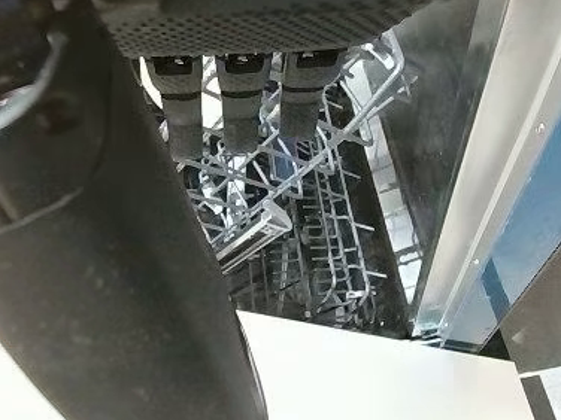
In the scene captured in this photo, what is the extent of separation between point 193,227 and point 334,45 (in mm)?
49

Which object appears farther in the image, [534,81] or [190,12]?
[534,81]

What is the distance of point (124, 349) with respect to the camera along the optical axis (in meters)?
0.062

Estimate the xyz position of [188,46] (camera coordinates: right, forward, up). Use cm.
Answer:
(-1.7, 8.2, 3.0)

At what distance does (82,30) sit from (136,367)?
47 millimetres

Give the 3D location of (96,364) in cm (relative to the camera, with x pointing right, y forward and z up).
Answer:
(-2.7, 6.2, -2.3)

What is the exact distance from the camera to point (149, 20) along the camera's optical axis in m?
0.065

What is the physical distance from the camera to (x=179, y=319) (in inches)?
2.54

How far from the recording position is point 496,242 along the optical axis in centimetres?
36.5

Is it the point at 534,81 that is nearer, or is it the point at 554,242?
the point at 534,81

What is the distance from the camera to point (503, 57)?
0.247 meters

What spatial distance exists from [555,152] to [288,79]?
0.192m

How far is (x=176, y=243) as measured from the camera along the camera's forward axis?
6.1 cm

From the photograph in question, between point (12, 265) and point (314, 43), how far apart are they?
67 mm

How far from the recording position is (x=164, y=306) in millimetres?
62

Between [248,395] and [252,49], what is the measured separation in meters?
0.067

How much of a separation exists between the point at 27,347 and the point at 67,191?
0.086 ft

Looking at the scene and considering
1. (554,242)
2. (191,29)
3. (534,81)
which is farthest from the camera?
(554,242)

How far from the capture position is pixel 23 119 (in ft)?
0.139

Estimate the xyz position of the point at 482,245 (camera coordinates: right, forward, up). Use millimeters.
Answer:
(150, 375, -27)

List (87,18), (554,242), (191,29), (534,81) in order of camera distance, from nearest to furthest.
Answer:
(87,18), (191,29), (534,81), (554,242)

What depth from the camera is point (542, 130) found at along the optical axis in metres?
0.269
